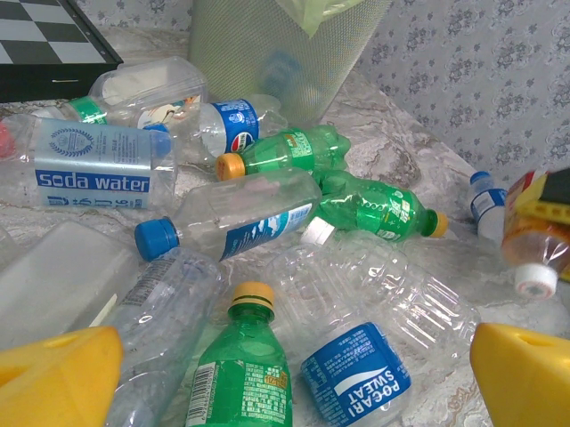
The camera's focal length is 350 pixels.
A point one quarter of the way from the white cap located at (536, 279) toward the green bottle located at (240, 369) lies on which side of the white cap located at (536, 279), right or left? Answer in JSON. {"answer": "left"}
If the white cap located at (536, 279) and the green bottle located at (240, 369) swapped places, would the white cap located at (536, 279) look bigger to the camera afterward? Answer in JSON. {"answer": "yes"}
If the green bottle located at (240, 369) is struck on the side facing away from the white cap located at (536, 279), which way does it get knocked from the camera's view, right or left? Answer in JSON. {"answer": "right"}
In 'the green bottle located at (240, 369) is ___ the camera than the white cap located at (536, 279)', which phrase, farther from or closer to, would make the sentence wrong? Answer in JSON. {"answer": "farther from"}
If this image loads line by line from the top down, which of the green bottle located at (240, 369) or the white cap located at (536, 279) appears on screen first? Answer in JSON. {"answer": "the white cap"}
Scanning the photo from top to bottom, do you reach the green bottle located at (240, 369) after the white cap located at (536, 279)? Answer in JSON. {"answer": "yes"}
